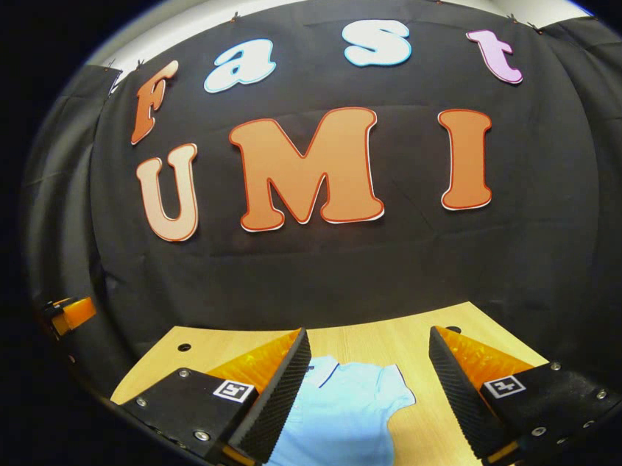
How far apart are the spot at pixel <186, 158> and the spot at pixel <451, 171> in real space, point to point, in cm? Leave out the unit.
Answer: 69.2
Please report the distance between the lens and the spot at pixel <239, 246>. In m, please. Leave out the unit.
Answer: 0.617
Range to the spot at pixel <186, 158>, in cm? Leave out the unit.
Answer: 55.7
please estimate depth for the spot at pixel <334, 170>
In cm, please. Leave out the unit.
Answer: 51.7
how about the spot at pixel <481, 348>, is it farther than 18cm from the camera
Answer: no
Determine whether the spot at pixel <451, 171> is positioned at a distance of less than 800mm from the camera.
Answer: yes
